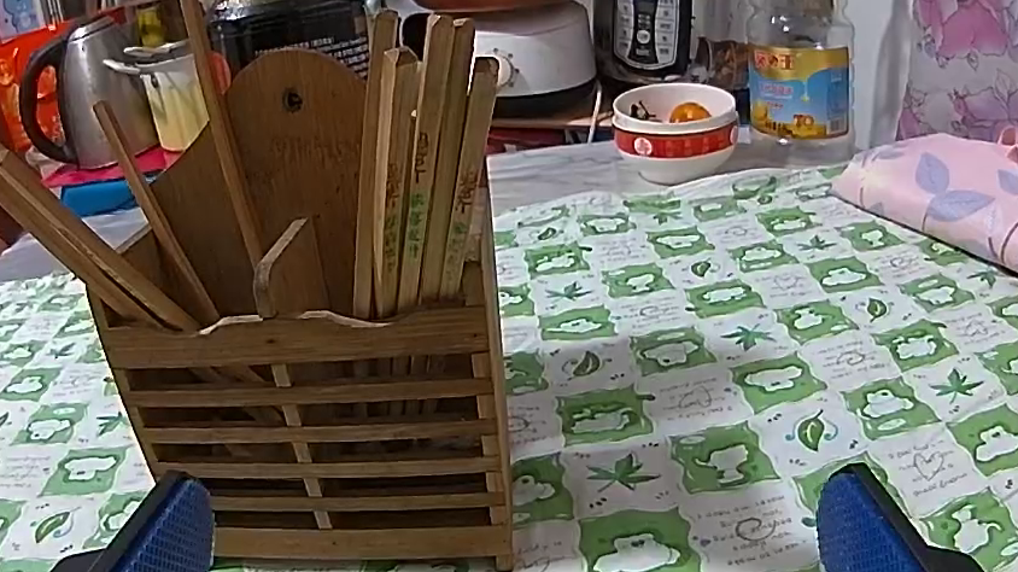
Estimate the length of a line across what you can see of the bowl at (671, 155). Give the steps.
True size ≈ 11.1 cm
Edge pixels: (614, 133), (736, 133)
Size in the image = 736 - 614 = 122 px
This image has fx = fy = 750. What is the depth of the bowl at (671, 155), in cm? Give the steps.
Distance = focal length * true size / size in the image = 750 * 11.1 / 122 = 68.2 cm
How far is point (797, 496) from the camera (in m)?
0.29
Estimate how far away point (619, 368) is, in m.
0.39
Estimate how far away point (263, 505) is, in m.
0.27
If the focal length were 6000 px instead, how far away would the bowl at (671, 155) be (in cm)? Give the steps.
Distance = focal length * true size / size in the image = 6000 * 11.1 / 122 = 545.9 cm
